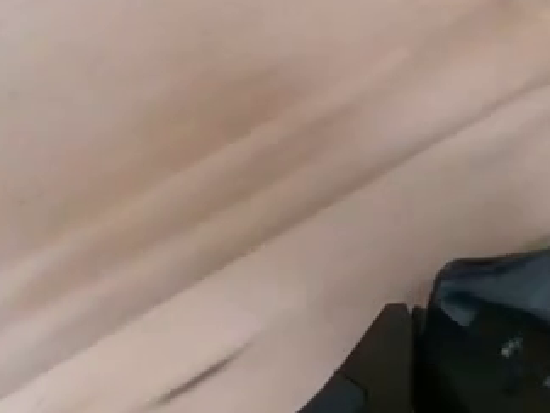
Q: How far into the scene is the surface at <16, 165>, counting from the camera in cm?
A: 13.0 cm.
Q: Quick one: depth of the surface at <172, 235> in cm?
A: 13.7 cm.
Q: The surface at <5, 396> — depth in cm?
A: 13.9 cm.
